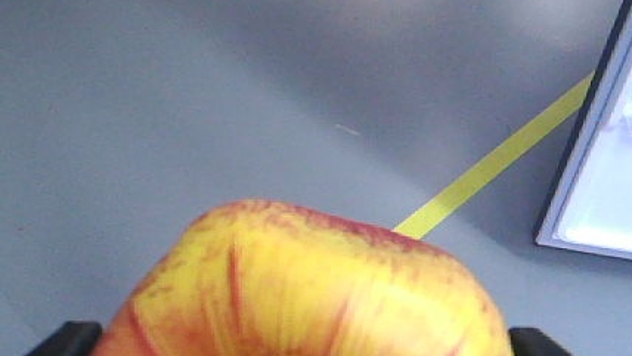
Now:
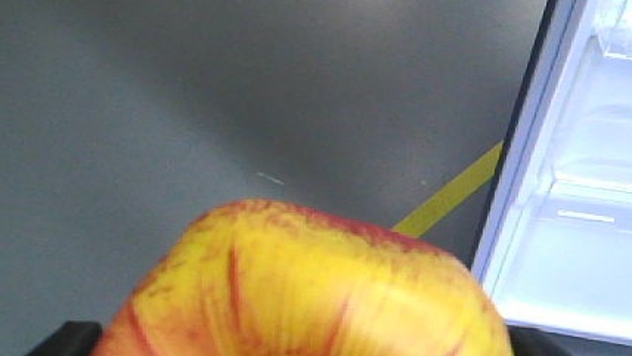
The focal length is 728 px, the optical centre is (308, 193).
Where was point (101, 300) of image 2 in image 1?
hidden
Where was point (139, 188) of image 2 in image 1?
[224, 139]
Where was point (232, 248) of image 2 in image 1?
moved
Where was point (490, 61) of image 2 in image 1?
[540, 25]
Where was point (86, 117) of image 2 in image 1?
[166, 78]
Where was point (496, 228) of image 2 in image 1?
[584, 153]
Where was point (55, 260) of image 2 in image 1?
[155, 202]
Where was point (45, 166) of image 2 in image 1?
[134, 121]
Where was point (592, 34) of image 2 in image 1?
out of view
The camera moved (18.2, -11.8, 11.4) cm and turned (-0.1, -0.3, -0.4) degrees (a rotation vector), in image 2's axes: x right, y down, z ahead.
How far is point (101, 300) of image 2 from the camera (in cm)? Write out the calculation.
Same point in image 1: hidden, so can't triangulate
Estimated depth ≈ 138.0 cm
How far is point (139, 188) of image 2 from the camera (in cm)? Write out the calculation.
Same point in image 1: (224, 139)
Lens distortion: small
With the camera's turn undone = (224, 139) rotated by (0.1, 0.3, 0.4) degrees = (228, 137)
Shift in x = 228 - 139 = 89 px
Pixels from centre = 228 - 308 = -80 px
Depth = (focal length · move right - pixels from centre · move ahead) / shift = (728 · 18.2 - (-80) · 11.4) / 89 = (13249.6 - (-912)) / 89 = 14161.6 / 89 = 159.1 cm
